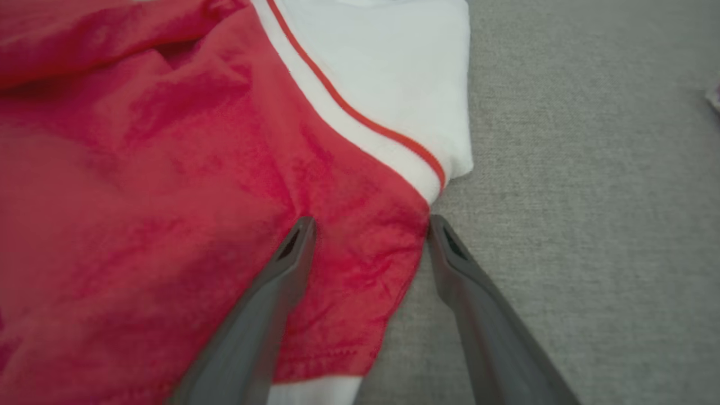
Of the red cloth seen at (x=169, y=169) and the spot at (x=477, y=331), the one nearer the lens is the spot at (x=477, y=331).
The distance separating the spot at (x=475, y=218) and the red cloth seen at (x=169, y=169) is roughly 114 millimeters.
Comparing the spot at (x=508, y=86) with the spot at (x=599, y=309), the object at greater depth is the spot at (x=508, y=86).
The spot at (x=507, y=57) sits 141 millimeters from the camera.
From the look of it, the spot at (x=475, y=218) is 99 millimeters from the camera.
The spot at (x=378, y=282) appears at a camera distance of 89 millimeters.
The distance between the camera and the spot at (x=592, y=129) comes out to 118 millimeters.
